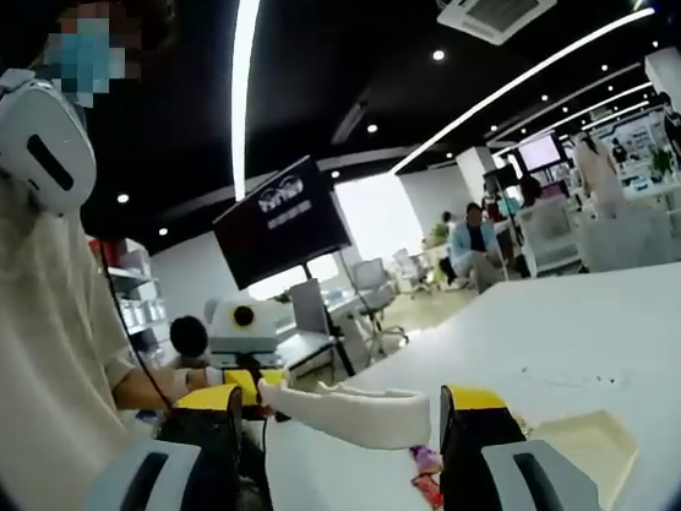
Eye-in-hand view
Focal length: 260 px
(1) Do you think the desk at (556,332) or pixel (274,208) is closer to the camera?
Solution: The desk at (556,332) is the nearer one.
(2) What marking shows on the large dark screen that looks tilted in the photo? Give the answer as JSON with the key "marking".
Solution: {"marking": "pale logo with lettering below it"}
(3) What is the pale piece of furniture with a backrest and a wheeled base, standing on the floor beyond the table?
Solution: An office chair
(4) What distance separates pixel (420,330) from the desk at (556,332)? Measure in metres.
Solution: I get 2.57 meters.
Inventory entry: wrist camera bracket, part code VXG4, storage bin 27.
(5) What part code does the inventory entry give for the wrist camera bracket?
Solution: The part code for the wrist camera bracket is VXG4.
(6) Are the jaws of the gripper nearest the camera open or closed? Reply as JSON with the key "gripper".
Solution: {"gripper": "open"}
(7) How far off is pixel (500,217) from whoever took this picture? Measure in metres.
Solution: Maybe 3.63 meters.
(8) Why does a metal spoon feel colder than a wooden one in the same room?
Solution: Metal conducts heat away from your hand faster than wood does.
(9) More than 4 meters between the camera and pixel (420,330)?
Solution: No.
